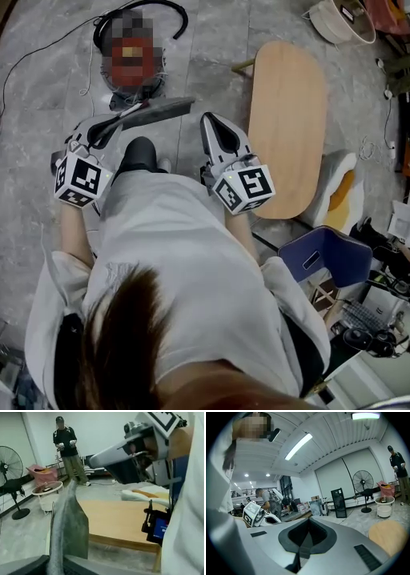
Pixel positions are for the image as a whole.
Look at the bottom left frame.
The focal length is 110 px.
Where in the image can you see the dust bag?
(69, 524)

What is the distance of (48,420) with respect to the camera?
3422 mm

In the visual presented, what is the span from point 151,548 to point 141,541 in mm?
103

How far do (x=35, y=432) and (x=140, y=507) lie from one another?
11.373 ft

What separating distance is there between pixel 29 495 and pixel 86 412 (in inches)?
119.47

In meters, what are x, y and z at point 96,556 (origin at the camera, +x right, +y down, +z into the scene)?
(-0.021, 0.641, 1.114)

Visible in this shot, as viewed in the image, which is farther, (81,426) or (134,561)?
(81,426)

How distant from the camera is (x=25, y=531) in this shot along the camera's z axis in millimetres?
1432

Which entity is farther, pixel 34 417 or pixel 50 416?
pixel 50 416

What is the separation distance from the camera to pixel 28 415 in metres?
2.56

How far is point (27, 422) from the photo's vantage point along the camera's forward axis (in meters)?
2.57

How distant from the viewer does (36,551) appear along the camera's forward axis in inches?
43.34

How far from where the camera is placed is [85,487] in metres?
2.88

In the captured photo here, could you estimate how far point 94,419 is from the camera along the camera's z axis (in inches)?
127.33

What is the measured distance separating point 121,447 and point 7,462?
2263 millimetres

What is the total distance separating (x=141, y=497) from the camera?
1.42 metres

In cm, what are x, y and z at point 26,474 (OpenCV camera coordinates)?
(-210.4, -58.4, 277.9)

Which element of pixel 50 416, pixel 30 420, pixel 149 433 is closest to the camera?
pixel 149 433
